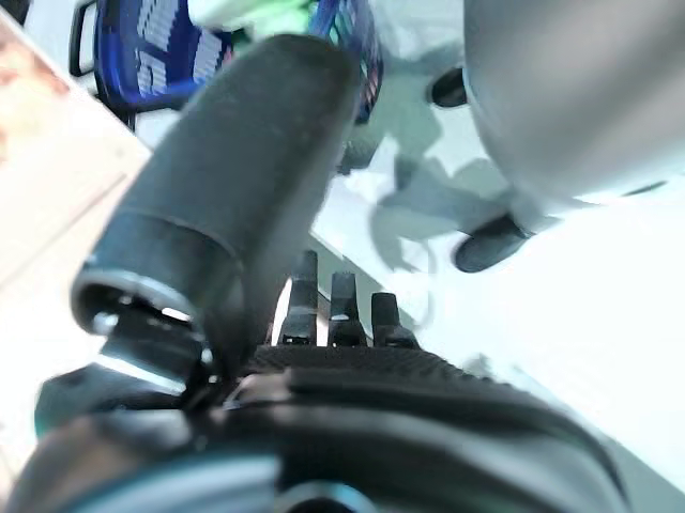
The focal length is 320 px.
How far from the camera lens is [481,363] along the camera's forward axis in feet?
1.881

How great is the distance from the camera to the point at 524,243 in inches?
22.09

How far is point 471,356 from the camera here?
1.907ft

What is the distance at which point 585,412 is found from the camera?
50.1 cm

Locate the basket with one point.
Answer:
[162, 43]

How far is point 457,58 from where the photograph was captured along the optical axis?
2.071 ft

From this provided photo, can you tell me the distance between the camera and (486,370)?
56.9 cm

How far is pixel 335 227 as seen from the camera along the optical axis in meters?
0.725
